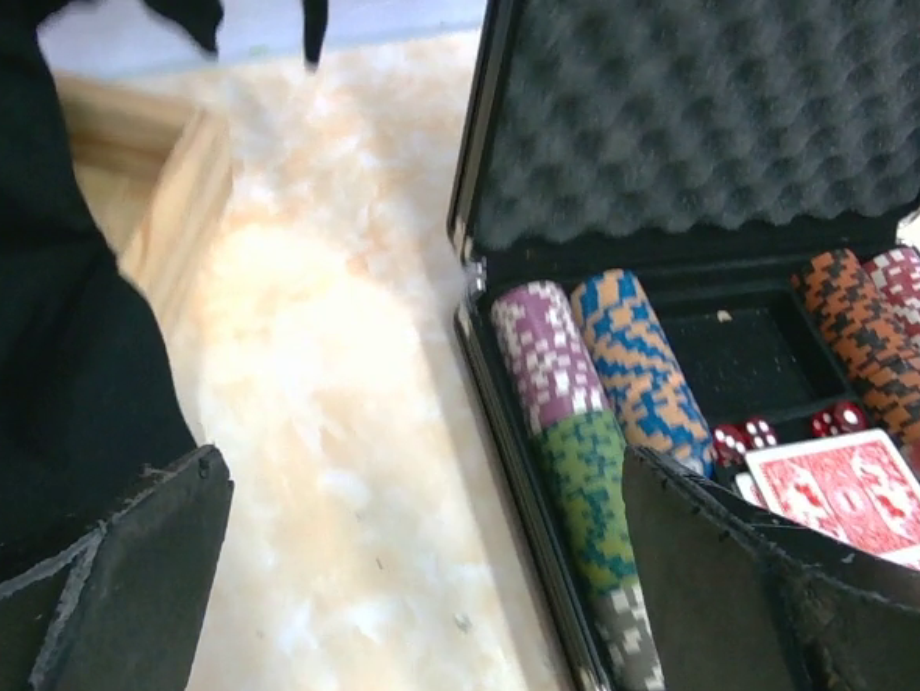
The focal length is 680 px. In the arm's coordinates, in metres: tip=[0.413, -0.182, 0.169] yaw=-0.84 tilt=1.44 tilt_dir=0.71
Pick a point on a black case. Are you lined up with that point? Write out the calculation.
Black case: at (571, 53)
Spot straight below the gripper: (362, 618)
Offset right in the image: about 0.063 m
Offset up in the image: about 0.190 m
Image right, in the arm's axes = (cos(yaw), sin(yaw)) = (cos(-0.84), sin(-0.84)) = (0.667, -0.745)
Image up, in the arm's axes = (-sin(yaw), cos(yaw)) = (0.745, 0.667)
Move = offset right * image right + offset up * image up = 0.063 * (0.667, -0.745) + 0.190 * (0.745, 0.667) = (0.184, 0.080) m
New position = tip + move = (0.413, -0.182) + (0.184, 0.080) = (0.597, -0.102) m
Length of the move = sqrt(0.184^2 + 0.080^2) = 0.201 m
Lined up (within 0.02 m)? 0.201 >= 0.02, so no
